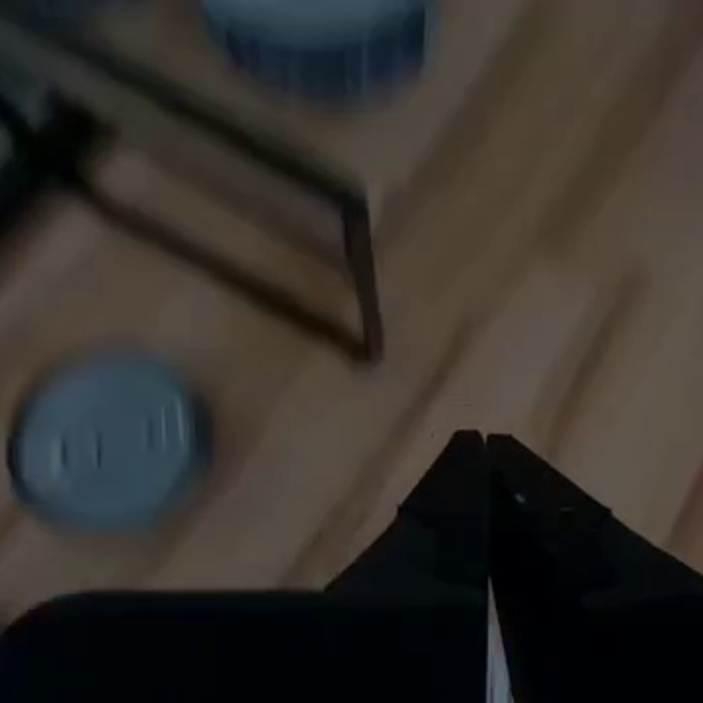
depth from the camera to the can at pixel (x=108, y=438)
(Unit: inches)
The camera is separated from the can at pixel (x=108, y=438) by 11.4 inches.
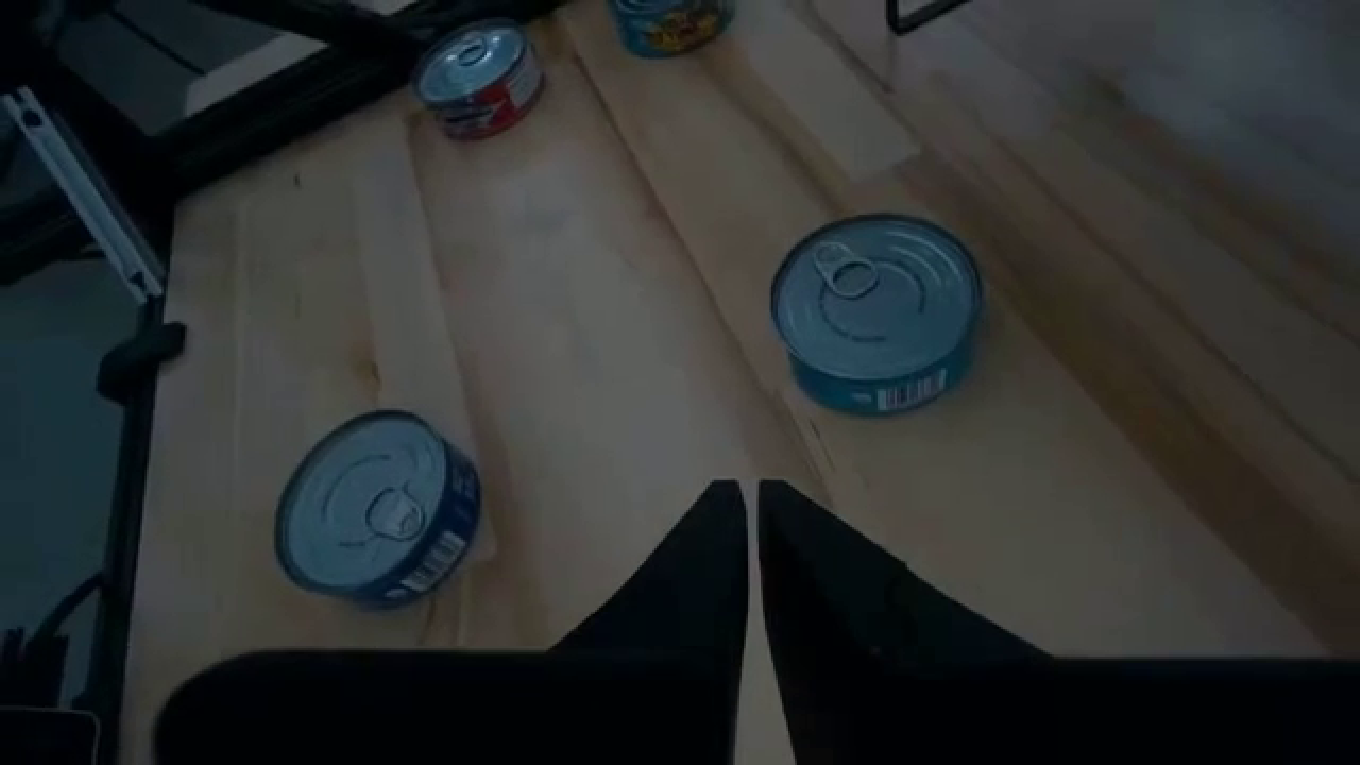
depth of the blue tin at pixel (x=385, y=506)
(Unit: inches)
The camera is separated from the blue tin at pixel (x=385, y=506) by 11.7 inches.
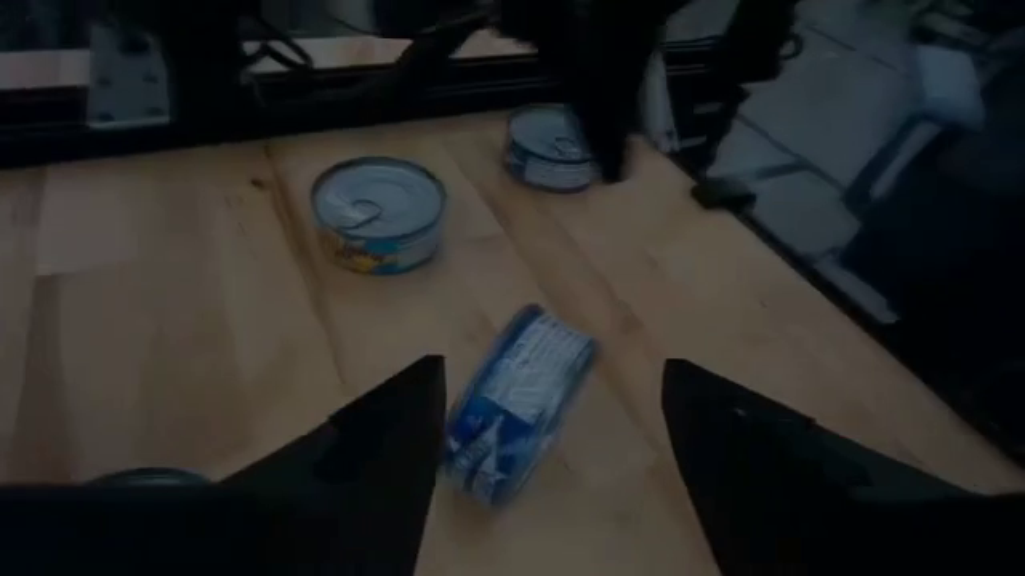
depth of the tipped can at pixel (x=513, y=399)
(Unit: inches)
The camera is separated from the tipped can at pixel (x=513, y=399) by 7.6 inches.
